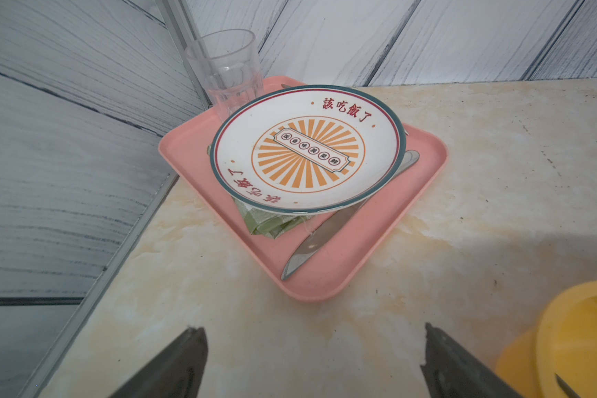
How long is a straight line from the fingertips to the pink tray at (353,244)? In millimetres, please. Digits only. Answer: 111
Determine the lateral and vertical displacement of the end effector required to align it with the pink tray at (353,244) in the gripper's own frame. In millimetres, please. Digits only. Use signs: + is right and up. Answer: [43, -33]
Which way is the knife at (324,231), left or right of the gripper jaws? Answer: right
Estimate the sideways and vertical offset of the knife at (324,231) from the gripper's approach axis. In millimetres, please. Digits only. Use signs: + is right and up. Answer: [19, -28]
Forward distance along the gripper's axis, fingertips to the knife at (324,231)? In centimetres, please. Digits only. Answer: 10.6
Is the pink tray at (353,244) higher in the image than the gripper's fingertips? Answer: yes
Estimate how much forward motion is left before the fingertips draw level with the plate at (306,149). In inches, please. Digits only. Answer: 7.1
